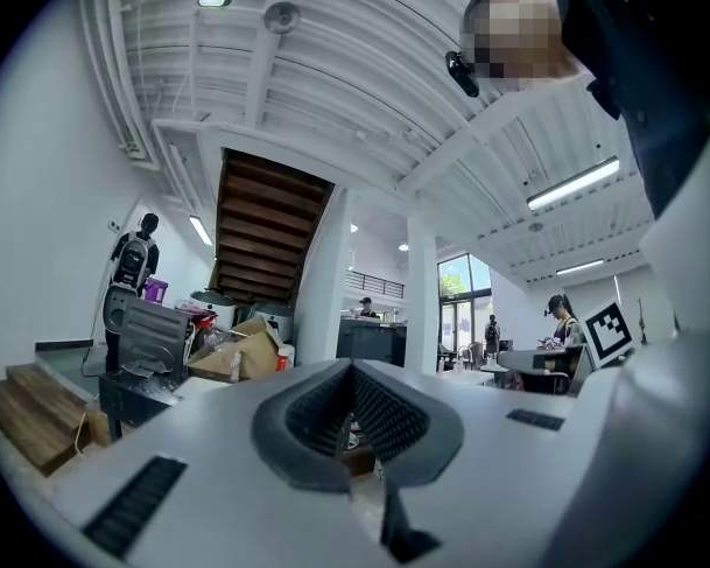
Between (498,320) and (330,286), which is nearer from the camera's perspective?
(330,286)

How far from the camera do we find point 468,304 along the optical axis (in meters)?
6.509

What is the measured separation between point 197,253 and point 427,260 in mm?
4666

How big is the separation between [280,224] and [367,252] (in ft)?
18.422

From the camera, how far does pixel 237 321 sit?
2.294 meters

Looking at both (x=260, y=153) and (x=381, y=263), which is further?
(x=381, y=263)

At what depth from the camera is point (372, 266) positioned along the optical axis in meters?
7.405

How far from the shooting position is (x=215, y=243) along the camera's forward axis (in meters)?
1.906

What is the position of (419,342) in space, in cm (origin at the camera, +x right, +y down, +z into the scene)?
(59.6, 54.6, 155.5)

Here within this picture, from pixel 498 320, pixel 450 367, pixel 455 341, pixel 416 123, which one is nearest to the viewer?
pixel 416 123

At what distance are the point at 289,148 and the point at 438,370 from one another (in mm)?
2595

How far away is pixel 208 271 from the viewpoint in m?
3.802

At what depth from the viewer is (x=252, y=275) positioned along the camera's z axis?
2.503 metres

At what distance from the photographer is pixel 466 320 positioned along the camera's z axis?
6.424m

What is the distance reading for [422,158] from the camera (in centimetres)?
149.4

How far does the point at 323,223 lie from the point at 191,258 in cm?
325.1

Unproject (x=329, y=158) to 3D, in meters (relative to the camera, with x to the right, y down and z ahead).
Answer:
(-0.229, -1.146, 1.372)

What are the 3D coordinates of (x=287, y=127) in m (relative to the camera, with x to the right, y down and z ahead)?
(-0.622, -1.450, 1.226)

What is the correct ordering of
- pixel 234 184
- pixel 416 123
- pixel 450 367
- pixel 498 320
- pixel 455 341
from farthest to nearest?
pixel 455 341, pixel 498 320, pixel 450 367, pixel 234 184, pixel 416 123

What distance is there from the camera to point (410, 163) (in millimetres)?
1594

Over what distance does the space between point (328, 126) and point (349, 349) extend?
2.027 meters

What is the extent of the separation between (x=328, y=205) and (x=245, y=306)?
1.983 m

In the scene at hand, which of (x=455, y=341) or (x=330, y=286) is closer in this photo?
(x=330, y=286)
